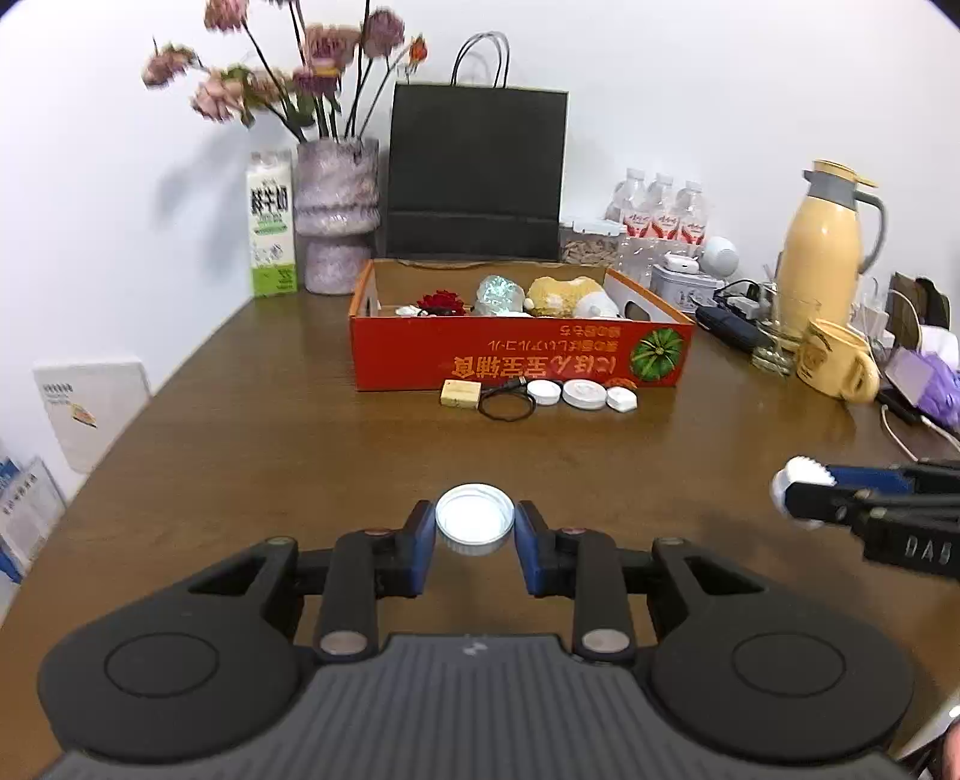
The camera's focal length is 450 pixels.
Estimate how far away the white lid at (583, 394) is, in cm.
41.9
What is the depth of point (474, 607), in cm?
21.3
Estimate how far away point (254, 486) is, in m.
0.279
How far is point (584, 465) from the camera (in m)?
0.321
